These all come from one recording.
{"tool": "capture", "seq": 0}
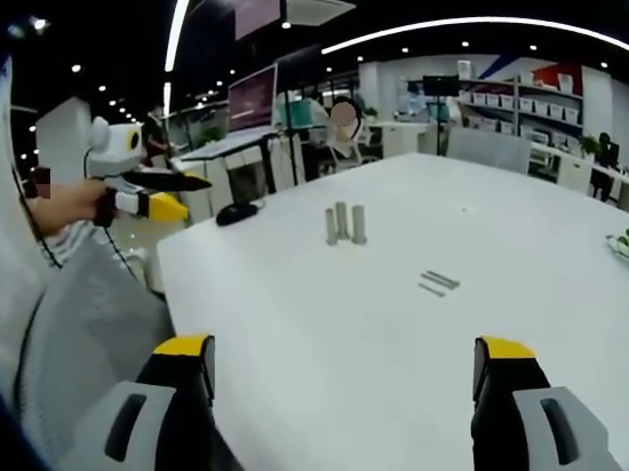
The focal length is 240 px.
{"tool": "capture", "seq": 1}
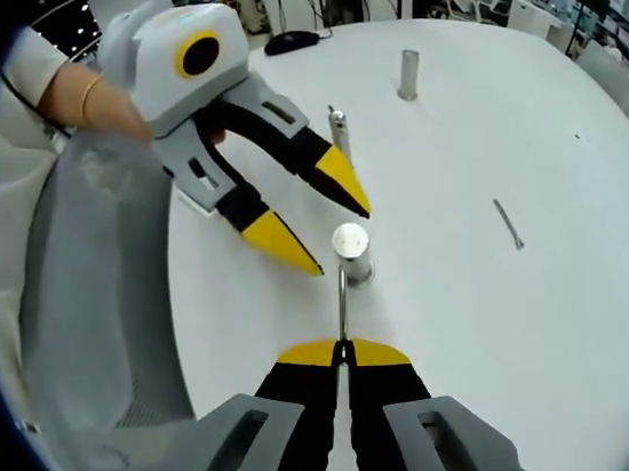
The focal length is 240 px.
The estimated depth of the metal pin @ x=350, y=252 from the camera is 11.9 cm.
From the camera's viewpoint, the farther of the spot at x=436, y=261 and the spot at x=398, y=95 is the spot at x=398, y=95.
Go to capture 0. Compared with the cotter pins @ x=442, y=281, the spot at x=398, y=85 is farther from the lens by 454.0 cm.
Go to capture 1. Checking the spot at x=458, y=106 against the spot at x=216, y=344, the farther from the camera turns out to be the spot at x=458, y=106.
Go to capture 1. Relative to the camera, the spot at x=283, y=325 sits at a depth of 17.5 cm.
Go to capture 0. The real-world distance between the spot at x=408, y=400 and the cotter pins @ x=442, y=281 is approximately 17.8 cm.
